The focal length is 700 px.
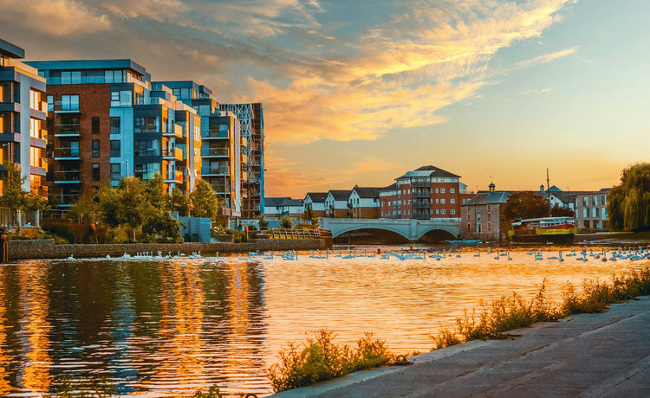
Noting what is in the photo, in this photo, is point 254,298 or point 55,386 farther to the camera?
point 254,298

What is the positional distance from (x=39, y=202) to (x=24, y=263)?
1163 cm

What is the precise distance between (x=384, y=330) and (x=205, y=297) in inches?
444

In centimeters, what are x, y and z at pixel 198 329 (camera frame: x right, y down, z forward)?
(-319, 330, 1775)

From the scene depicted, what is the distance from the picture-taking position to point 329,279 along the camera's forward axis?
36344 millimetres

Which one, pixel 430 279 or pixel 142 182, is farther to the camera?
pixel 142 182

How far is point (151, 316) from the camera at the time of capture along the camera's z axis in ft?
67.3

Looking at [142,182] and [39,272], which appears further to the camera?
[142,182]

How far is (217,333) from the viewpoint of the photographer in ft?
55.5

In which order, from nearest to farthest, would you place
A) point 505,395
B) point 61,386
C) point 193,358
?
1. point 505,395
2. point 61,386
3. point 193,358

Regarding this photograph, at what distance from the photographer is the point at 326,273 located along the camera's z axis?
134ft

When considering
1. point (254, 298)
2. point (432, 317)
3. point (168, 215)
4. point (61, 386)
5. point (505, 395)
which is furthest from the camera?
point (168, 215)

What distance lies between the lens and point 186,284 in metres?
32.6

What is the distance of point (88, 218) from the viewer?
64562mm

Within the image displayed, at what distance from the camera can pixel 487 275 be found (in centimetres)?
3888

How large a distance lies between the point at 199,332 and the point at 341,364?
8.63 metres

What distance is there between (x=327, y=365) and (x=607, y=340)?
16.2 ft

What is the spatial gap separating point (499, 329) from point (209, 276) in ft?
89.0

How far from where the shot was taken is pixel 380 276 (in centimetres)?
3838

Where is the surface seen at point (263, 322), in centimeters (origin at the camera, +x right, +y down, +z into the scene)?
(-168, 334, 1900)

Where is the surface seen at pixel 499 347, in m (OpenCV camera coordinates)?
(2.69, 2.29, 10.82)

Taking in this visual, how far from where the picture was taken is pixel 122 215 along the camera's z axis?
6369 cm

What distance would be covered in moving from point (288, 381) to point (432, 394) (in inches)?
75.4
